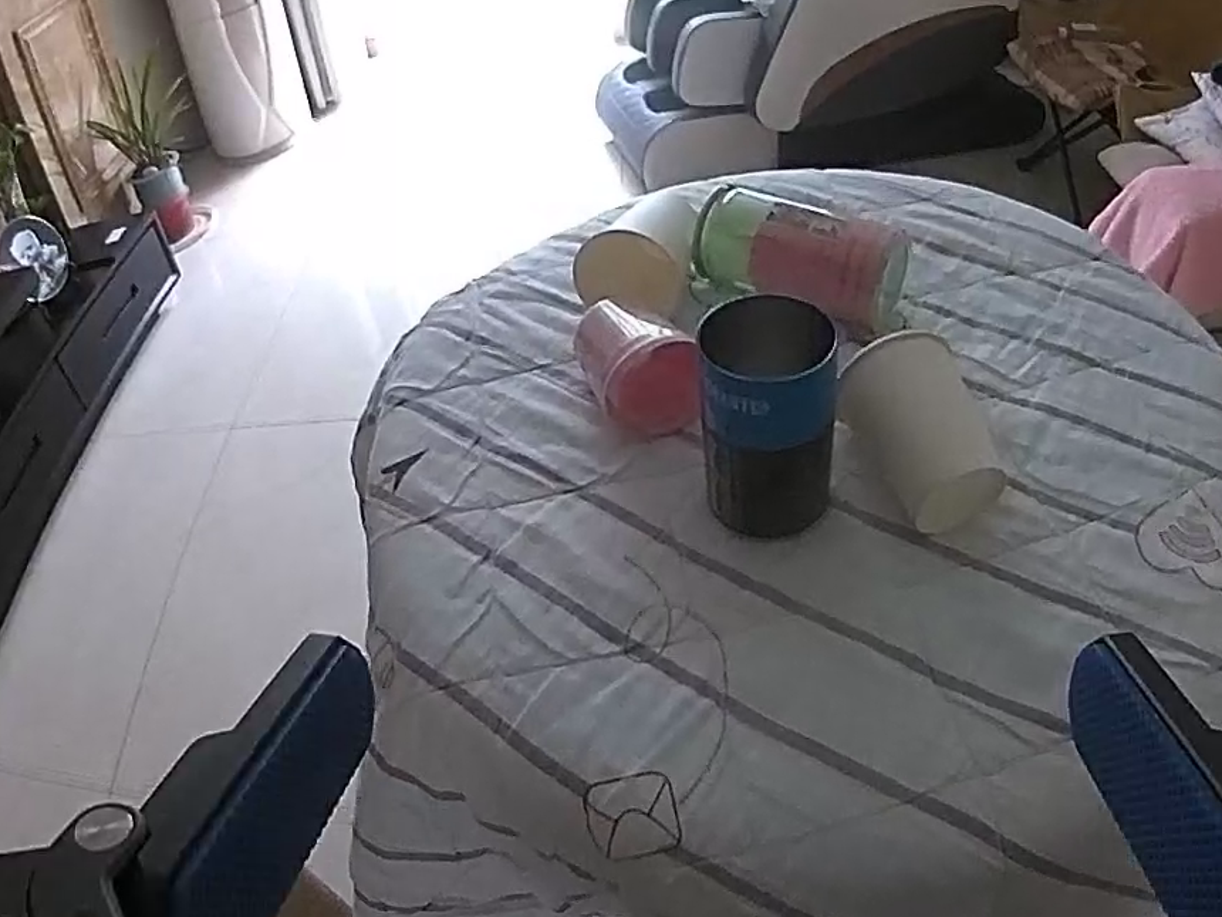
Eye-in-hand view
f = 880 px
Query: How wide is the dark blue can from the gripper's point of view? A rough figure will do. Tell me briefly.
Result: Just about 61 mm.
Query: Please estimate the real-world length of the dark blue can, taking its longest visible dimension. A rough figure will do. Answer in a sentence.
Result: It's 120 mm long.
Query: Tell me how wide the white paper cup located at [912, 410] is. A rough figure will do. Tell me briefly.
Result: Roughly 62 mm.
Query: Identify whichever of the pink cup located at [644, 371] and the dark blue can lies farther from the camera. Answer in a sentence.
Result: The farther one is the pink cup.
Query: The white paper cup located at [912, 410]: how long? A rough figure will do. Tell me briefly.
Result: Maybe 103 mm.
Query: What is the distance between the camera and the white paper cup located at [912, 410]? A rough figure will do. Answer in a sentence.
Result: Its depth is about 434 mm.
